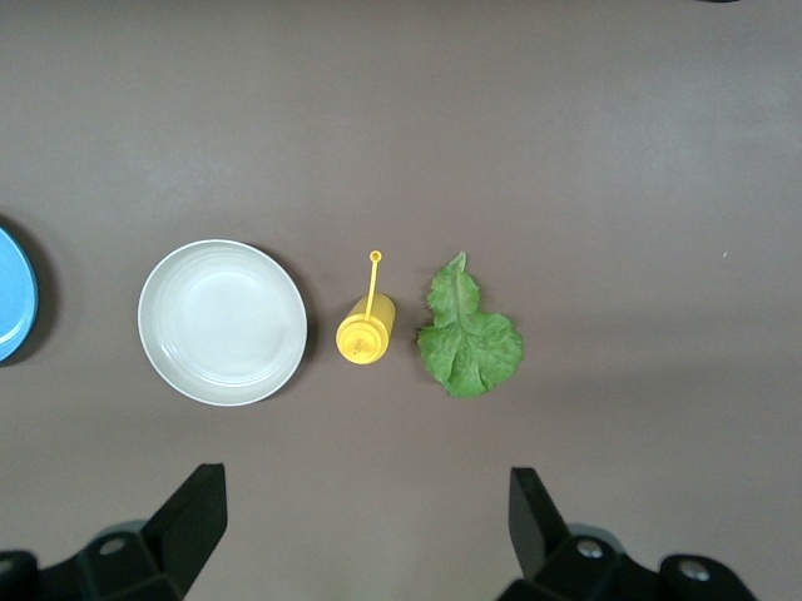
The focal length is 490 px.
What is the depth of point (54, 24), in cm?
53.7
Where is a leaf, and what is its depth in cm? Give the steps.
Location: (471, 349)
Edges: (431, 291), (496, 385)
Apparent size = √((496 − 431)² + (385 − 291)²) = 114 px
Real size ≈ 13.9 cm
Distance = focal length × real size / apparent size = 490 × 13.9 / 114 = 59.7 cm
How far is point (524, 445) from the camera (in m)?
0.60
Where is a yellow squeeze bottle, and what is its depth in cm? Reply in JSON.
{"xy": [364, 332], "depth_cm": 43.0}
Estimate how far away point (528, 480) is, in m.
0.14
